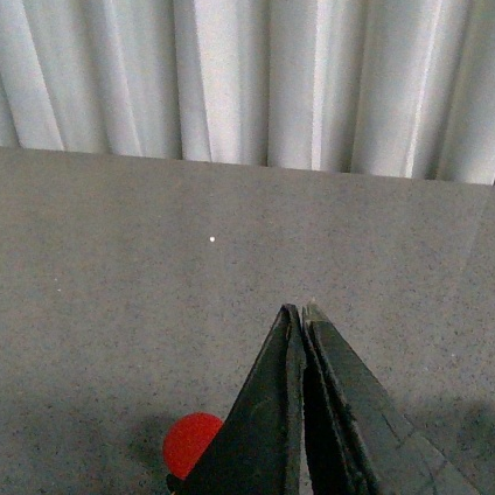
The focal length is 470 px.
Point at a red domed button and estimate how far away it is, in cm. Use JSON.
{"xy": [190, 441], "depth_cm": 25.0}
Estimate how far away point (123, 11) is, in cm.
60.5
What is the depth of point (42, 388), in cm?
36.9
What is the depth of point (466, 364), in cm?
39.1
